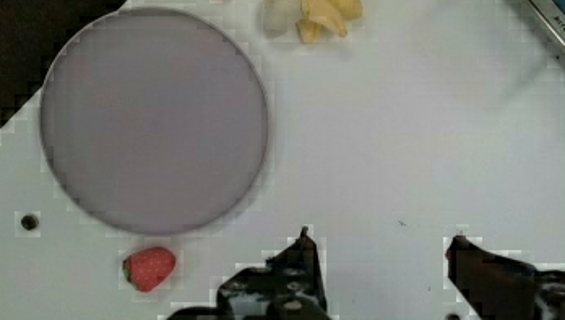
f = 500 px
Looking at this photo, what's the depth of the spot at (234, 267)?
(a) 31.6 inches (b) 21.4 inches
(b)

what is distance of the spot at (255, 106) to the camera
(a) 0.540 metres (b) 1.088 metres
(a)

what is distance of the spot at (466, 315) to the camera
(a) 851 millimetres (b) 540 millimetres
(b)

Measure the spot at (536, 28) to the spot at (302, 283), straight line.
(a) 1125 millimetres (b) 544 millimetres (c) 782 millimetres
(b)

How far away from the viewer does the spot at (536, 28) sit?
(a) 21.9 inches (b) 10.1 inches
(a)

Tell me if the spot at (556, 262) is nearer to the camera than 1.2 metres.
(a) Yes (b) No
(a)

